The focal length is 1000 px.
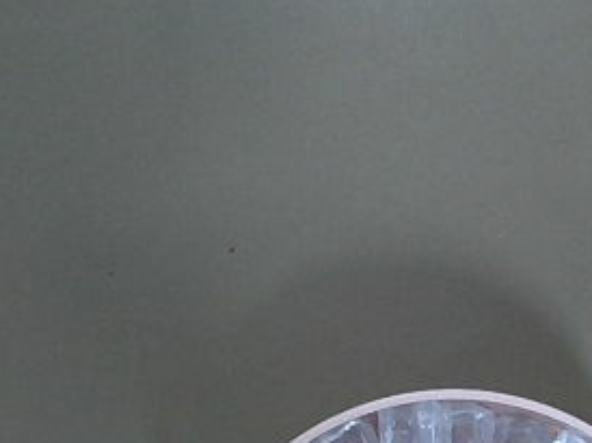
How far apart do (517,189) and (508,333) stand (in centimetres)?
6.5

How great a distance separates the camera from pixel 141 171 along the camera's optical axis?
1.469ft

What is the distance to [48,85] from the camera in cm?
45.1

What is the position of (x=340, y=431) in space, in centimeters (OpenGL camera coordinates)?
(1.6, -7.6, -35.6)

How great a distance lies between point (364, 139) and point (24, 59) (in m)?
0.151

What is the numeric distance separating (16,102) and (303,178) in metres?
0.129

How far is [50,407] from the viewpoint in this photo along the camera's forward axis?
0.447 meters

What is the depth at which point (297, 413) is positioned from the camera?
0.443m

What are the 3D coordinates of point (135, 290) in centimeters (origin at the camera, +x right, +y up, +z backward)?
(-7.1, -3.1, -44.7)

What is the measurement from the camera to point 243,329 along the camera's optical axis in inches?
17.48

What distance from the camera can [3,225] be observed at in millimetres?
450

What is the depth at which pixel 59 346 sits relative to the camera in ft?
1.469

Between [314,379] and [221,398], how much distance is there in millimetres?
42

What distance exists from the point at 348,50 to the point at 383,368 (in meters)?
0.141

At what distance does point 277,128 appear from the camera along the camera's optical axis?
445 millimetres

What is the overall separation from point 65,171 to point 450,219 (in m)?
0.170

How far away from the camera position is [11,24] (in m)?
0.452

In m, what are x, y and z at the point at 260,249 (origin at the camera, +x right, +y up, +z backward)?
(-0.016, -0.013, -0.444)
